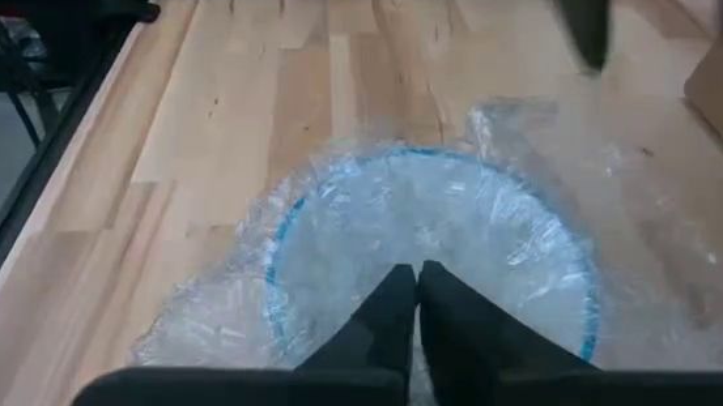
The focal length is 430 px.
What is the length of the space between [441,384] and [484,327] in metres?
0.020

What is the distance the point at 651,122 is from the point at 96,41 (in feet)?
1.530

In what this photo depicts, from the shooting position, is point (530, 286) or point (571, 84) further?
point (571, 84)

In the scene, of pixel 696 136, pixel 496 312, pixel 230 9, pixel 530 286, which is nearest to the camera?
pixel 496 312

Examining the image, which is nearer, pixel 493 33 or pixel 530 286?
pixel 530 286

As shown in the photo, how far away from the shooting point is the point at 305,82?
1.101ft

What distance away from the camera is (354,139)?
294mm

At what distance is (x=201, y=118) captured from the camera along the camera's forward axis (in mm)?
309

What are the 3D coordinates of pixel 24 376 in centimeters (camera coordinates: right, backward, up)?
(-15.2, -19.2, -7.8)

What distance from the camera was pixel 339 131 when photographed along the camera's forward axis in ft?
0.982

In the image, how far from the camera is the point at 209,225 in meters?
0.247

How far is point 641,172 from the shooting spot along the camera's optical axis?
27.0 cm

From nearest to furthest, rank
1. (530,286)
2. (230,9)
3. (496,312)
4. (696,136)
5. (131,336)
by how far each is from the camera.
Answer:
(496,312) < (530,286) < (131,336) < (696,136) < (230,9)

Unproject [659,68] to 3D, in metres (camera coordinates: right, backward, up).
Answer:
(0.250, -0.346, 0.113)

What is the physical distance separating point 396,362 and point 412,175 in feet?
0.261

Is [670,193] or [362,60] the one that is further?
[362,60]

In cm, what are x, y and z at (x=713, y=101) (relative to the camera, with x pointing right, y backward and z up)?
(25.2, -29.5, 7.3)

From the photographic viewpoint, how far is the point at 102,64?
1.167ft

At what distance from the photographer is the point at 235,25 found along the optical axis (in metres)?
0.394

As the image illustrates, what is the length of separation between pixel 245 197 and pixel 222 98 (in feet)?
0.345

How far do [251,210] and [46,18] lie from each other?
353mm

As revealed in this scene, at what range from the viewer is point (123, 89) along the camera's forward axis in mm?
333

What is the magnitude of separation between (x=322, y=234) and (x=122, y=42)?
353 mm
